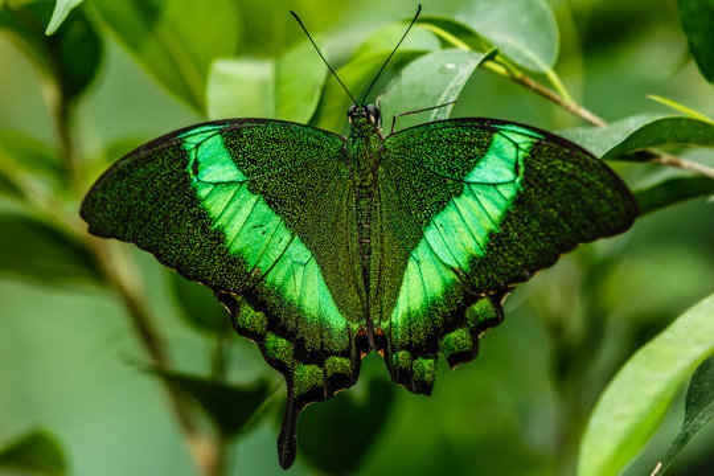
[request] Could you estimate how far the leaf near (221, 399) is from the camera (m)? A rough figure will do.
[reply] Around 0.20 metres
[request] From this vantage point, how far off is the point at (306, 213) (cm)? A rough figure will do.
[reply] Around 20 centimetres
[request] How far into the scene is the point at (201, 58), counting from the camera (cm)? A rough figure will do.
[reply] Around 20 centimetres
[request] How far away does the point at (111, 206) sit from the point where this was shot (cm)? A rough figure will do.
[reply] Around 18 centimetres
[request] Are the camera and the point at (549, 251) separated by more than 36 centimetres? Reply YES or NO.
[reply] NO
